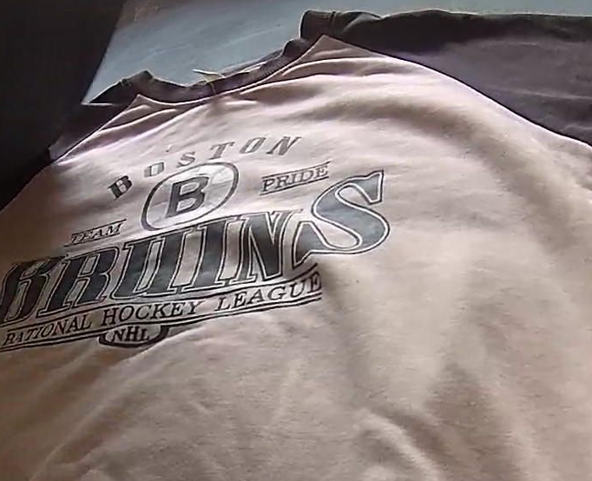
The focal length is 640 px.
I'd like the distance from the camera to the shirt at pixel x=246, y=417.
(1) 23 cm (2) 14 cm
(1) 23 cm

I'd like the distance from the camera to the point at x=335, y=196.
(1) 320 cm (2) 149 cm (3) 32 cm (4) 69 cm
(3) 32 cm

I'd like the distance from the camera to the point at x=280, y=364.
(1) 11 cm (2) 37 cm (3) 16 cm (4) 25 cm
(4) 25 cm

I'd like the distance from the camera to the point at x=444, y=141.
(1) 32 cm (2) 48 cm
(1) 32 cm

I'd like the distance from the camera to the point at x=29, y=374.
(1) 29 cm (2) 20 cm
(1) 29 cm

I'd like the distance from the camera to the point at x=589, y=8.
(1) 73 cm (2) 227 cm (3) 129 cm (4) 42 cm
(4) 42 cm

